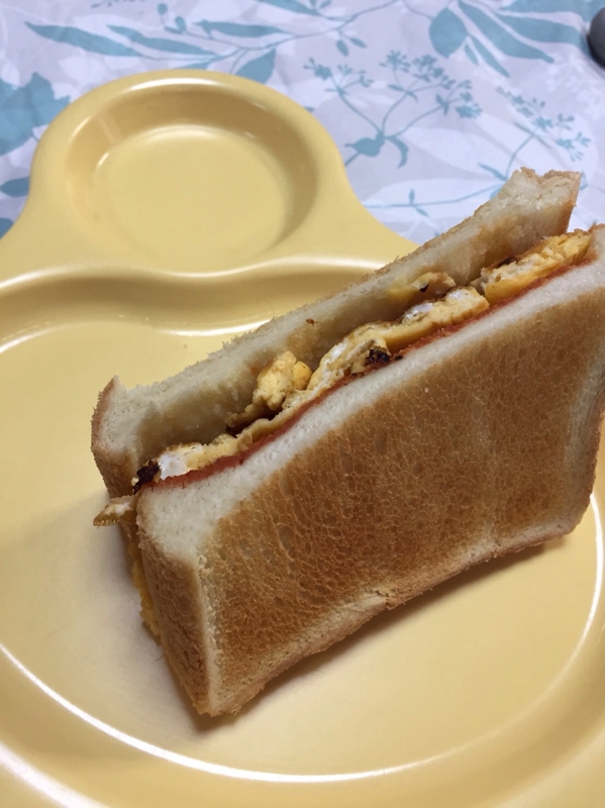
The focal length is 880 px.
longest extent of the scrambled egg filling @ (358, 356) - 11.8 centimeters.
object length the bread crust @ (303, 338) - 12.0 centimeters.
the round plate indentation @ (192, 176) - width - 7.5 centimeters.
length (the golden toasted crust @ (364, 467)) - 11.5 centimeters.
nearer of the scrambled egg filling @ (358, 356) and the round plate indentation @ (192, 176) - The scrambled egg filling.
